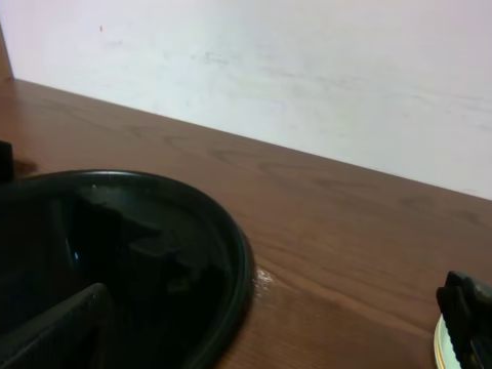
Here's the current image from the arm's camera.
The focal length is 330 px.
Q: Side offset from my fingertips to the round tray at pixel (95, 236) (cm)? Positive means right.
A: -19.5
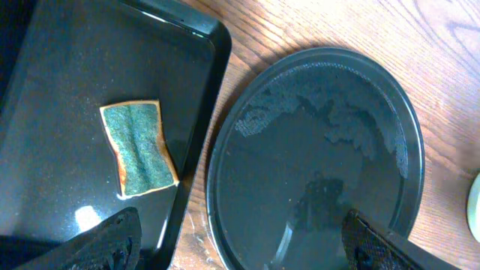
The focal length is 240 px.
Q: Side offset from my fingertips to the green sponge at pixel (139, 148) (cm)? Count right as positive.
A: -10.0
